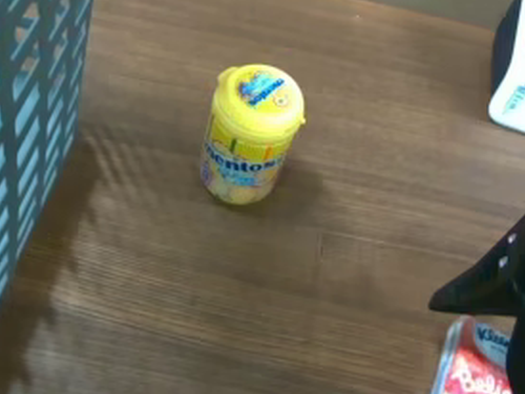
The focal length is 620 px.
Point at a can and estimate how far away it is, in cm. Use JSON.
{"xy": [258, 119], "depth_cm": 37.2}
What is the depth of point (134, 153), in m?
0.456
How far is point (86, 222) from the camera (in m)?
0.413
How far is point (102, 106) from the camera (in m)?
0.482
